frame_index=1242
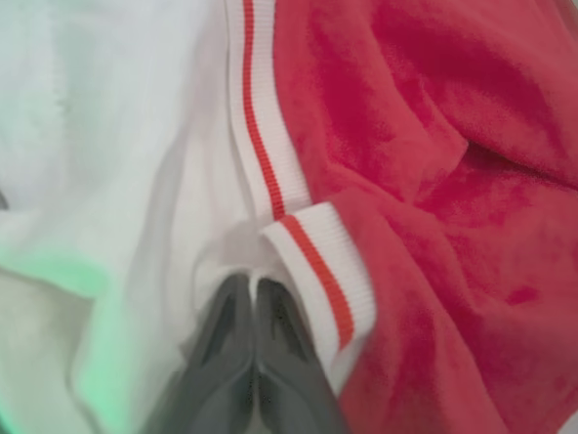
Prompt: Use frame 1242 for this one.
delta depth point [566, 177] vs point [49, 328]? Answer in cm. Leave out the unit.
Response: 8.8

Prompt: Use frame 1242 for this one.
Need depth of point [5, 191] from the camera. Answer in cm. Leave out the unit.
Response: 8.6

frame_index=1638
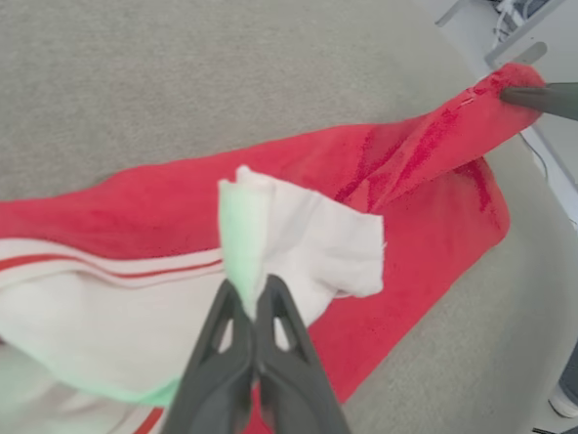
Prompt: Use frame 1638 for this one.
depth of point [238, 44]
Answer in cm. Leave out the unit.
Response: 33.7

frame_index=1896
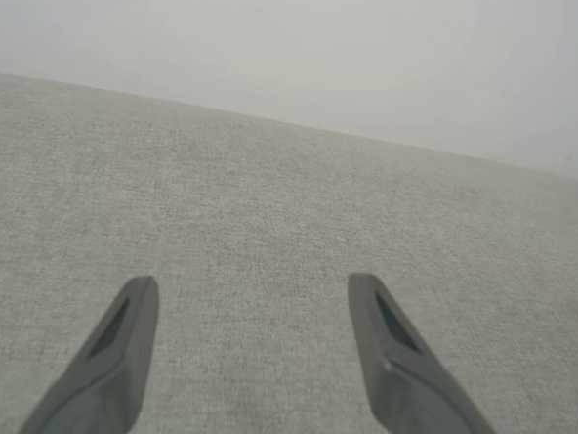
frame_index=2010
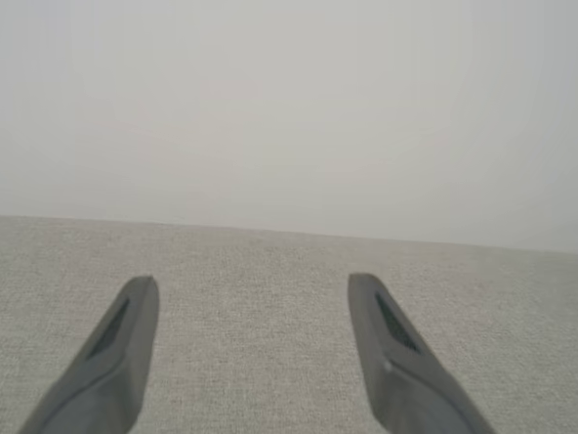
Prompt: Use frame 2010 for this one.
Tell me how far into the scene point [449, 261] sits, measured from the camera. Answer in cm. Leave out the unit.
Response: 44.0

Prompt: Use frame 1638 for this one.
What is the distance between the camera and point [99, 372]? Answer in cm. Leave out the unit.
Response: 15.3

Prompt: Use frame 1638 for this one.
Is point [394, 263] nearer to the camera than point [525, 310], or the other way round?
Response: point [394, 263]

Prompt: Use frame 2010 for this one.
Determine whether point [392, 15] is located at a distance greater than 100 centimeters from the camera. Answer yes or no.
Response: no

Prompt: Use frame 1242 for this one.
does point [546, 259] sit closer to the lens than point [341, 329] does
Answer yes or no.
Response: no

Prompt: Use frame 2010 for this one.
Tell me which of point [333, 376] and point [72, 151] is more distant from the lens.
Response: point [72, 151]

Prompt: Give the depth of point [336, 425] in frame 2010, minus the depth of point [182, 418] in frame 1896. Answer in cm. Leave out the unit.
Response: 9.7

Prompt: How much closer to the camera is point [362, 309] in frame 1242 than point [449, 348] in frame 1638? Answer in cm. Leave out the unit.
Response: 23.5

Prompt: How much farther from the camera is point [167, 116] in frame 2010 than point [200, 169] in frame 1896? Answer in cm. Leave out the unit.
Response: 29.0

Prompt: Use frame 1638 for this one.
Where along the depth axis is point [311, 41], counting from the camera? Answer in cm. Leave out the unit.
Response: 40.2

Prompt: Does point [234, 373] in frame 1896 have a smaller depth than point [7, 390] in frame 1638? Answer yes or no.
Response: no

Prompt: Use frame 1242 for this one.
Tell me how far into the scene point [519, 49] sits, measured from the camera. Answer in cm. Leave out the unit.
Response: 14.8

